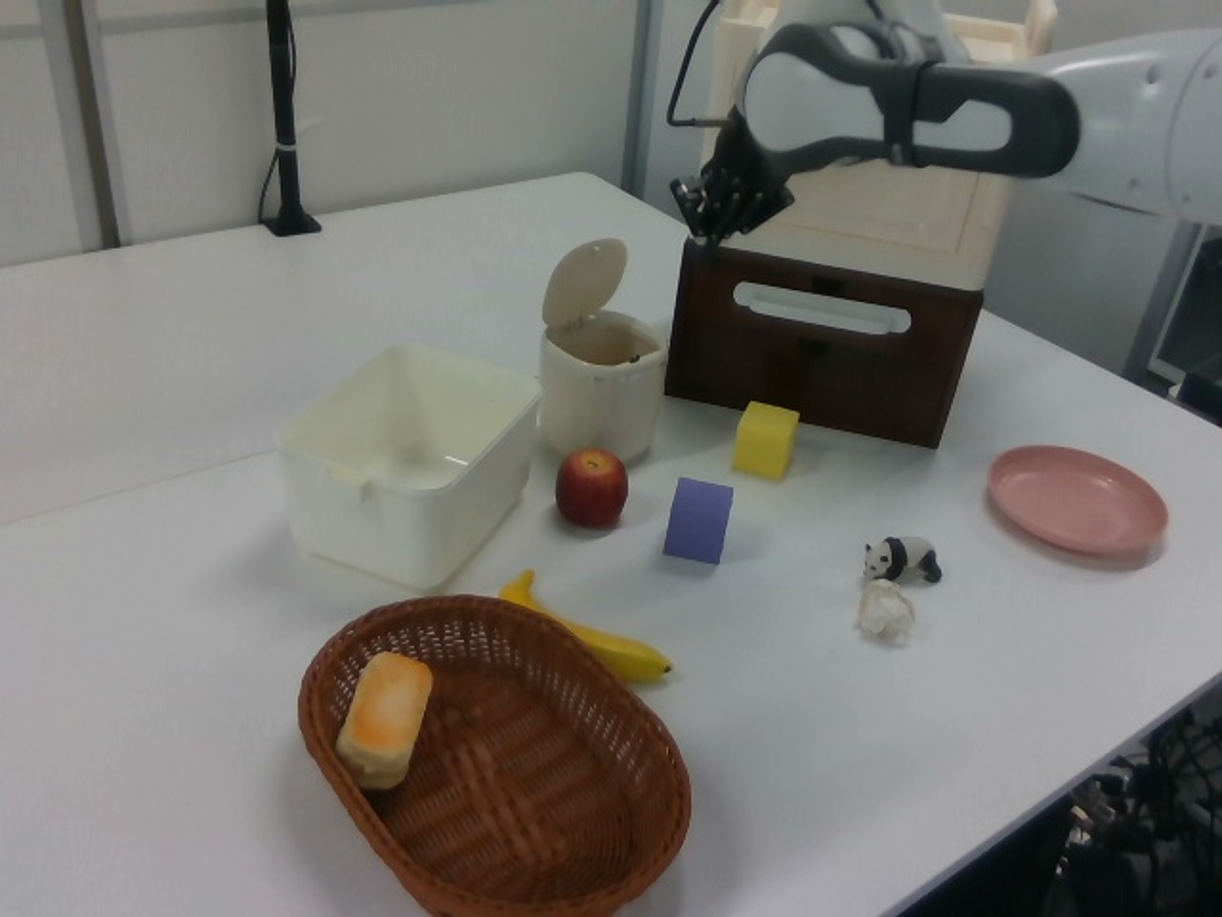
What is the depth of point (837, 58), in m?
0.776
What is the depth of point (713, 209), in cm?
105.9
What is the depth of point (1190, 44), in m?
0.664
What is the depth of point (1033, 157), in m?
0.696
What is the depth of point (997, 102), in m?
0.700
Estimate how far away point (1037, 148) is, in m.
0.692
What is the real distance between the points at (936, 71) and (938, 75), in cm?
0.5
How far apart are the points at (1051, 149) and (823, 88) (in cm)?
16.4
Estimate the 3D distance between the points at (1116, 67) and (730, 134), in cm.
37.5
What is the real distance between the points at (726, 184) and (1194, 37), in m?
0.427
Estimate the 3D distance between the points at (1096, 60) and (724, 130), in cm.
37.4
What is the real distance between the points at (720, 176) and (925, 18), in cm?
23.3
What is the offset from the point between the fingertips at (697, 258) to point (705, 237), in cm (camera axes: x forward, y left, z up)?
-3.6, -0.4, 1.4
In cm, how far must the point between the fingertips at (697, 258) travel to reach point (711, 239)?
4.2
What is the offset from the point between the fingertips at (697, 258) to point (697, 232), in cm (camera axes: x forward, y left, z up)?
-5.7, 0.4, 1.5
